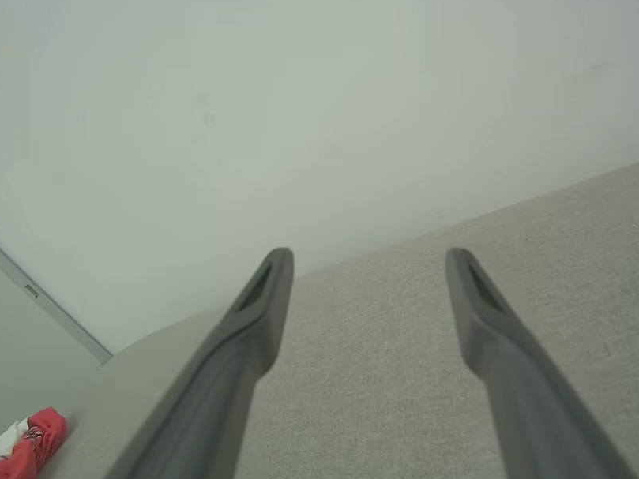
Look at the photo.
Is it point (283, 265) or point (475, 162) that's farther from the camera?
[A] point (283, 265)
[B] point (475, 162)
=> B
Any idea how far point (475, 162) is from point (286, 46)?
[A] 24.5 in
[B] 12.9 in
=> B
Give the depth of point (112, 416) relative to the camera.
[A] 10.9 in
[B] 6.0 in
[C] 19.8 in
=> C
how far away is point (327, 33) from the camera in this shot
[A] 11.8 in
[B] 21.2 in
=> B
Estimate the distance between the camera and point (286, 46).
[A] 40.0 in
[B] 22.2 in
=> B
distance from camera to point (325, 357)?
[A] 29.5 in
[B] 6.8 in
[C] 14.1 in
=> C
Point (112, 416) to point (327, 33), how far?
[A] 22.7 in
[B] 76.4 in
[C] 50.9 in
[D] 34.0 in
=> A
